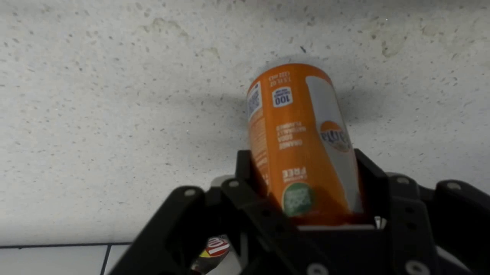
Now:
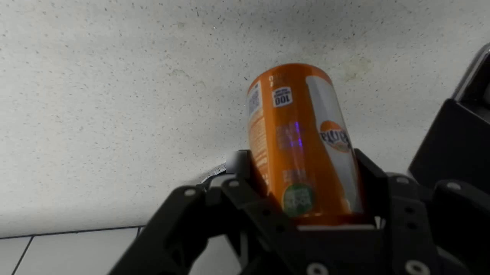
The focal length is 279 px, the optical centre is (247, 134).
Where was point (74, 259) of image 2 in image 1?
out of view
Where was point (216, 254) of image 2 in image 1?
out of view
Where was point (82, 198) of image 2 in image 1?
[17, 212]
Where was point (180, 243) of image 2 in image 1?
on the gripper
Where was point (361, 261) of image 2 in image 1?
on the gripper
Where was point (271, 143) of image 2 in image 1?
moved
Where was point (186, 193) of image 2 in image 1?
on the gripper
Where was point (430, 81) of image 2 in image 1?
out of view
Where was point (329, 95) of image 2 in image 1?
moved
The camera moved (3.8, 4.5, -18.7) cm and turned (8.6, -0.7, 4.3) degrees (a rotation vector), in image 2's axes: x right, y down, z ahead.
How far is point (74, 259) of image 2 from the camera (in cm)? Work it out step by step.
Match in image 1: out of view, so can't triangulate
Depth ≈ 51.1 cm
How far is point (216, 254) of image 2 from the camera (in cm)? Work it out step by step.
Match in image 1: out of view, so can't triangulate
Depth ≈ 52.6 cm
